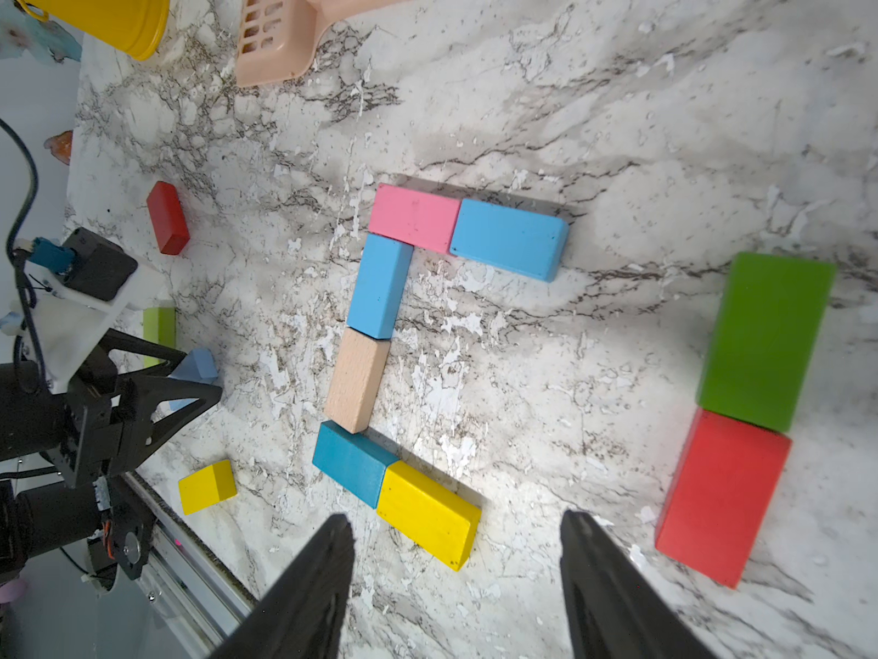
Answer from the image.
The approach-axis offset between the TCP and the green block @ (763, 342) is 6.2 centimeters.
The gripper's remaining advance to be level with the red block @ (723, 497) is 4.1 centimeters.
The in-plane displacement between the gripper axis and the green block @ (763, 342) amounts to 11.9 centimeters right and 2.0 centimeters up.
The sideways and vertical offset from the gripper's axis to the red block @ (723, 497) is 10.8 centimeters right and 3.4 centimeters down.
